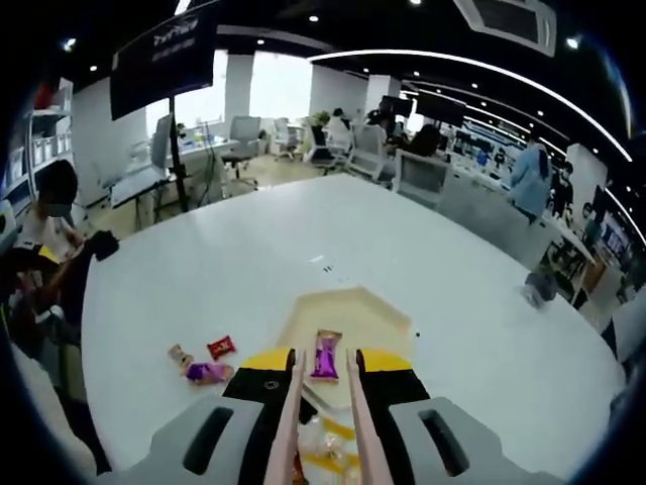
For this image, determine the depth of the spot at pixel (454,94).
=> approximately 4.079 m
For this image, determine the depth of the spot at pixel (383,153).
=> approximately 1.883 m
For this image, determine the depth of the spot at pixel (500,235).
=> approximately 0.711 m
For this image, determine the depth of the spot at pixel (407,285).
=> approximately 0.440 m
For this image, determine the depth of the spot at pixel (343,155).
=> approximately 2.766 m
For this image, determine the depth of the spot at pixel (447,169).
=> approximately 1.334 m
